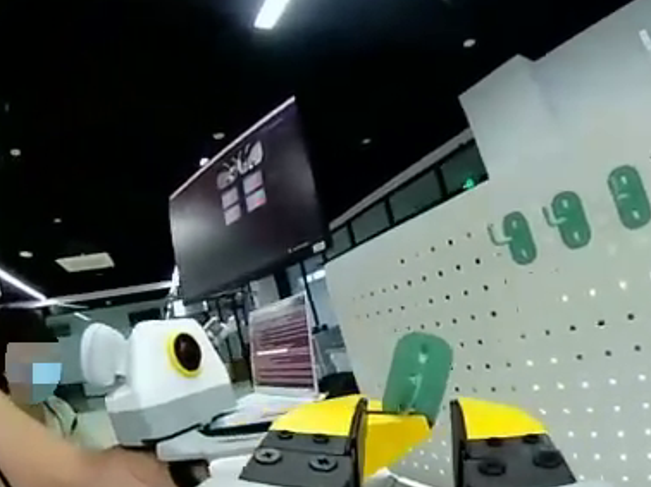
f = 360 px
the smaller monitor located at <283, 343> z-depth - 90 centimeters
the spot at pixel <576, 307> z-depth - 23 centimeters
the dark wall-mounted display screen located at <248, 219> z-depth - 85 centimeters
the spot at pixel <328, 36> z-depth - 221 centimeters
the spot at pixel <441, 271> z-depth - 35 centimeters
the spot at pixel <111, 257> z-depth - 486 centimeters
